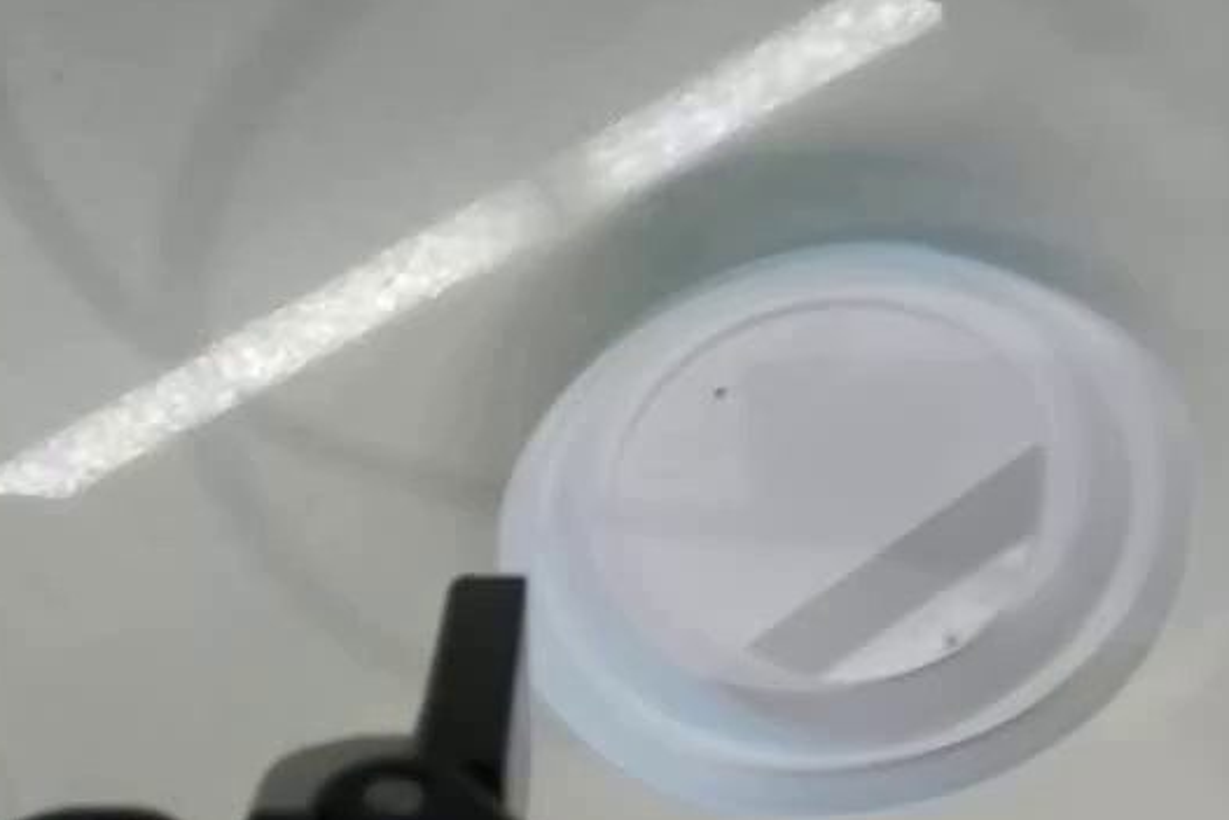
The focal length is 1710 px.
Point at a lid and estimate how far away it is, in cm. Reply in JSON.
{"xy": [849, 501], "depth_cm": 24.5}
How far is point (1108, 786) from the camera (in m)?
0.278
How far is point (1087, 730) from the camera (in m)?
0.271
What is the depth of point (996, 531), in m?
0.249
